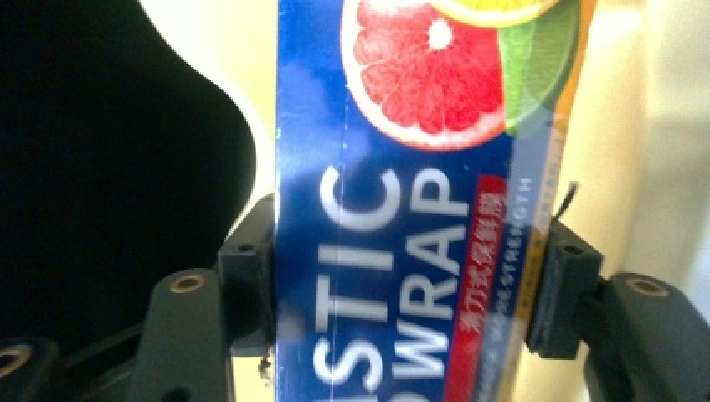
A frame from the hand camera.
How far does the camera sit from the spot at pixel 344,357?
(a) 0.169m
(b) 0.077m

b

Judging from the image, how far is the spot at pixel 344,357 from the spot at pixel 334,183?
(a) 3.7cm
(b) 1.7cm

a

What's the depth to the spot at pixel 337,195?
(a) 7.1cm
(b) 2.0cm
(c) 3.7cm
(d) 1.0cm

a

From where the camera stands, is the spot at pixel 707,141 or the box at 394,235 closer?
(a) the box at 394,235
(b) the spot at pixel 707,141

a

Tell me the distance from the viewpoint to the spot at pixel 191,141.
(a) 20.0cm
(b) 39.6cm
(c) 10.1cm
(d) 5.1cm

a

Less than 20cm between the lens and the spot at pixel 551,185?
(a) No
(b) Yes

b

